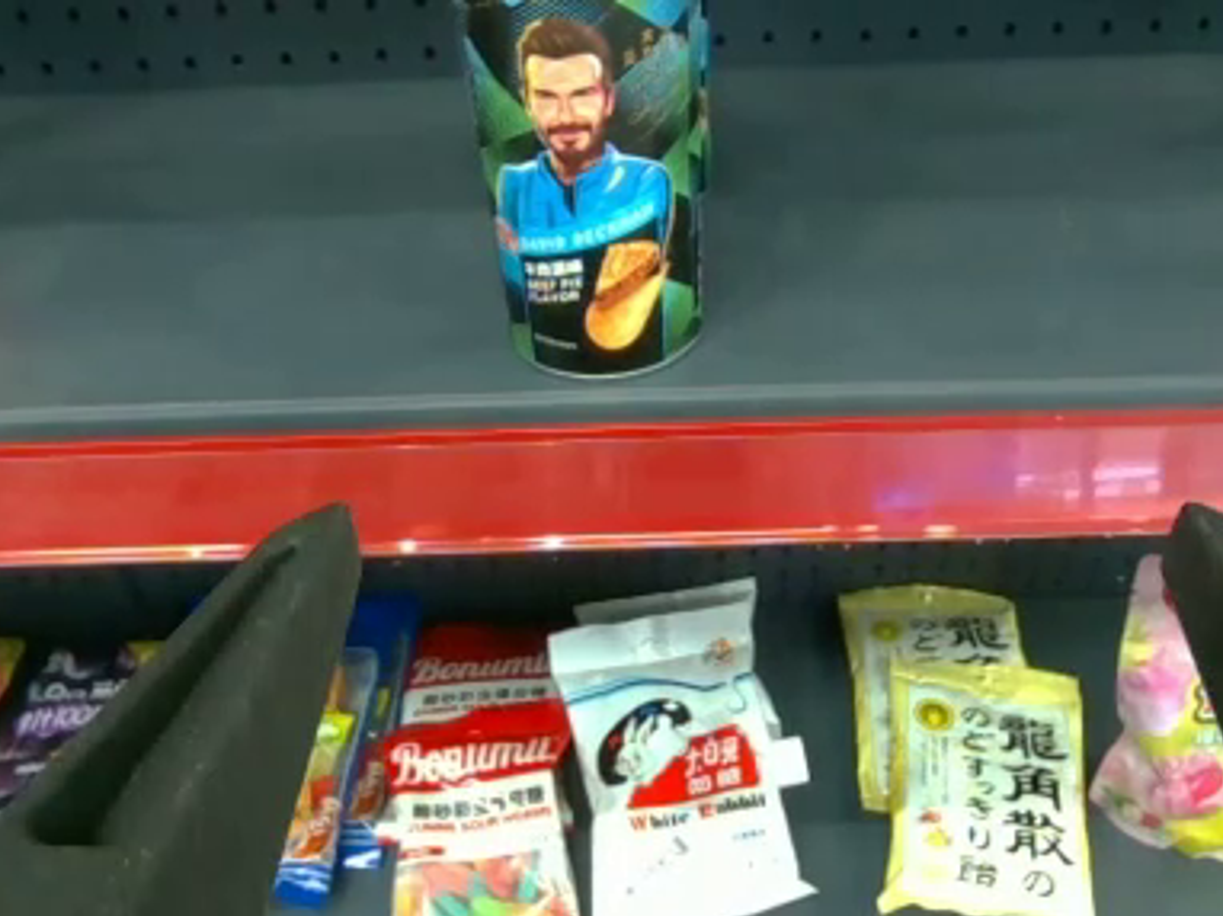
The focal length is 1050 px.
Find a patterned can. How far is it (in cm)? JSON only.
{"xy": [584, 65], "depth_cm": 27.3}
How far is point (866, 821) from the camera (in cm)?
70.1
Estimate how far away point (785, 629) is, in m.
0.81
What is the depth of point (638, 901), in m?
0.65
